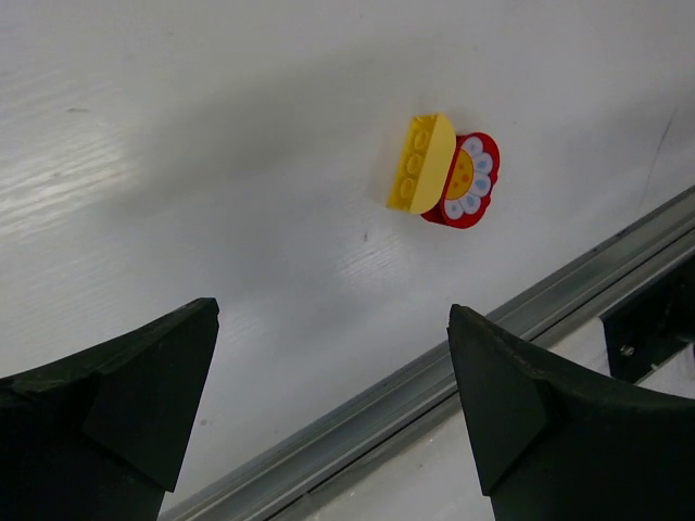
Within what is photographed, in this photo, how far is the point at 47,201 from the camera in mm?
214

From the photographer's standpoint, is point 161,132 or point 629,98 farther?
point 629,98

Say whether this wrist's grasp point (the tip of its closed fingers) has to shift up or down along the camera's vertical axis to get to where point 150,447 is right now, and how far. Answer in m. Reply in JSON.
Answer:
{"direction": "down", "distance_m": 0.027}

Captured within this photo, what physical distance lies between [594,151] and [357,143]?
0.221 m

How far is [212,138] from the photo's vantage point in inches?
9.40

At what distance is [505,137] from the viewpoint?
319 mm

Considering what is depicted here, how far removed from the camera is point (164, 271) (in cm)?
24.4

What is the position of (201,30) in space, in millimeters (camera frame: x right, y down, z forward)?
(-78, -124, 225)

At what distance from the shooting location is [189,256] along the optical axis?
248mm

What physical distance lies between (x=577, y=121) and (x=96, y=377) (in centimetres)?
37.9

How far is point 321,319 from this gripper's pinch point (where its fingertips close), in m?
0.144

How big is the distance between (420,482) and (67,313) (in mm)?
295

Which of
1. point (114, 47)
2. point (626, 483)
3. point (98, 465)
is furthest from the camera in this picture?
point (114, 47)

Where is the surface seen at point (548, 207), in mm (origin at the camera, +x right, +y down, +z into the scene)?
(167, -47, 353)

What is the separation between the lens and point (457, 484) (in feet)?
1.240

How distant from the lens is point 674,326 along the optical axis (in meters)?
0.427

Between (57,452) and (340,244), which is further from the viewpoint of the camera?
(340,244)

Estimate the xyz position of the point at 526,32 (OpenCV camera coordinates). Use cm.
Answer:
(12.9, -16.8, 30.6)

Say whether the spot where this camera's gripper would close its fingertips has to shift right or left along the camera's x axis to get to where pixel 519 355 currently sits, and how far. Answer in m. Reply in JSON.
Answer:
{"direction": "right", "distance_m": 0.044}

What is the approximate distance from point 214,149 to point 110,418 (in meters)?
0.185

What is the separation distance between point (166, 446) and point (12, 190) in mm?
174

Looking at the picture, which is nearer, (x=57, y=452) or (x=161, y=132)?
(x=57, y=452)

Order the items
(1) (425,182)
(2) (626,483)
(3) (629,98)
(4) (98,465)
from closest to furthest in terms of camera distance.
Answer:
(2) (626,483) < (4) (98,465) < (1) (425,182) < (3) (629,98)

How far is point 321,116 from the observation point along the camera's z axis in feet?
0.854

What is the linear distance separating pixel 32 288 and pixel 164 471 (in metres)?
0.166

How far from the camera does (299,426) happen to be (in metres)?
0.305

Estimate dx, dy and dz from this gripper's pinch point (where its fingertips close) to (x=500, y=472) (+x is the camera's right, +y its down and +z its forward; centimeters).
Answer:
(4.1, 3.2, -5.1)
